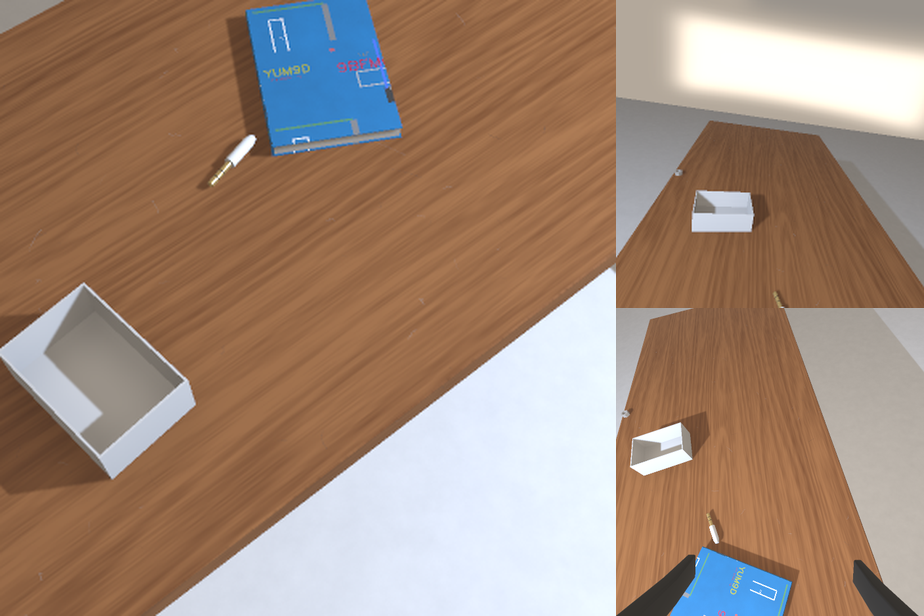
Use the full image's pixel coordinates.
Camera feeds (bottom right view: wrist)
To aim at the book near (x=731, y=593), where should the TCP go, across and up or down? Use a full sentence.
The alignment correction needed for the book near (x=731, y=593) in the gripper's own frame is 8 cm to the left and 18 cm down.
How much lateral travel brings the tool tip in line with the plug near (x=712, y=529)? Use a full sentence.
The TCP must translate sideways to align with the plug near (x=712, y=529), by 13 cm to the left.
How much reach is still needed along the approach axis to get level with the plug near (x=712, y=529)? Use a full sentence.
For the fingertips to be even with the plug near (x=712, y=529), the arm must advance 31 cm.
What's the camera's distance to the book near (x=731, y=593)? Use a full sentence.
The estimated depth of the book near (x=731, y=593) from the camera is 36 cm.
